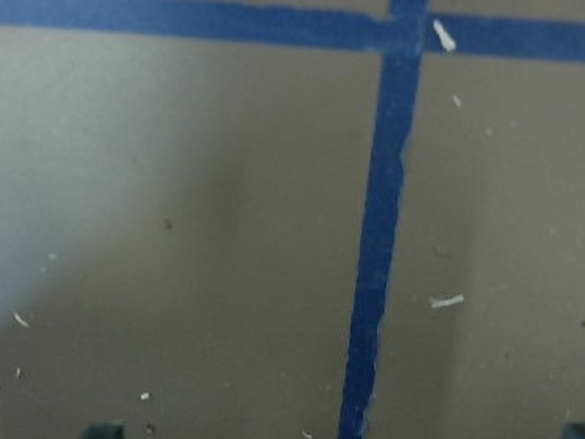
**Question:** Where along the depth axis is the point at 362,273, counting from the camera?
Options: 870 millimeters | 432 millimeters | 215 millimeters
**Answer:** 215 millimeters

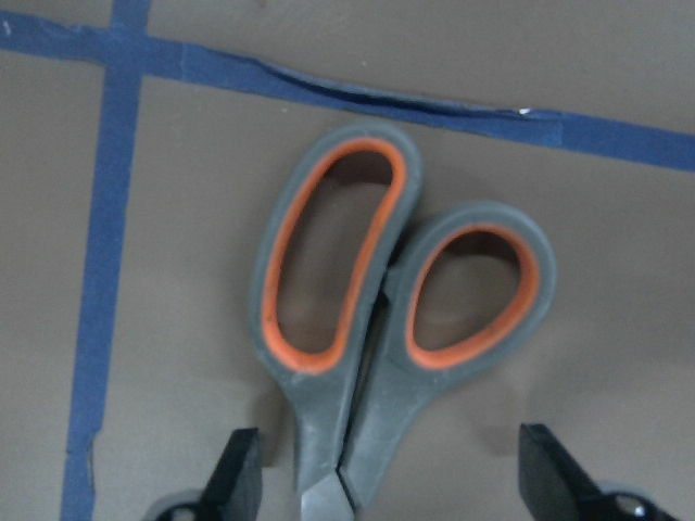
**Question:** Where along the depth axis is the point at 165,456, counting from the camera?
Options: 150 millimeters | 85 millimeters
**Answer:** 150 millimeters

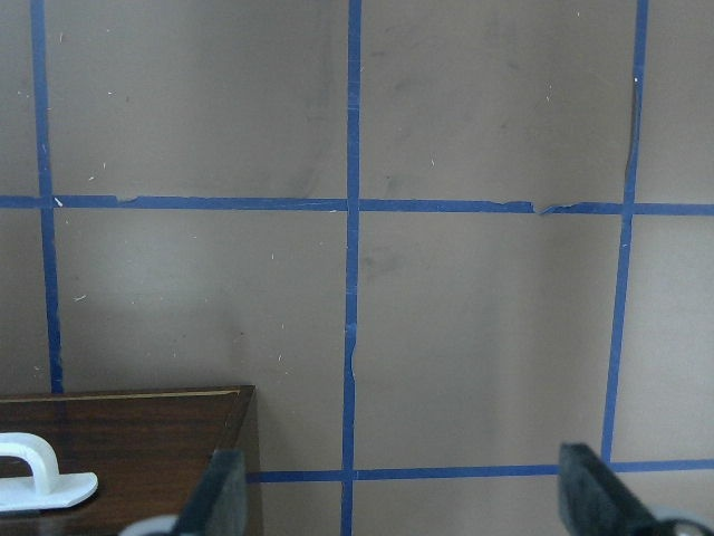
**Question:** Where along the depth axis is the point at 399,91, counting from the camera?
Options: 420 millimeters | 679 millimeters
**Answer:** 420 millimeters

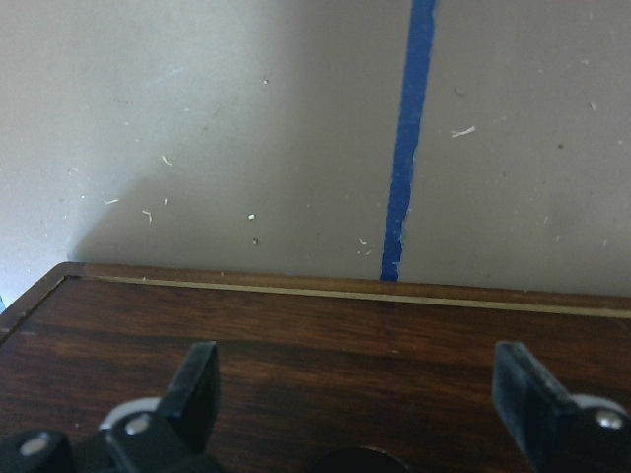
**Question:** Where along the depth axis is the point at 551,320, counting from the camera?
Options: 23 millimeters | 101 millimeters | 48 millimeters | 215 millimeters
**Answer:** 215 millimeters

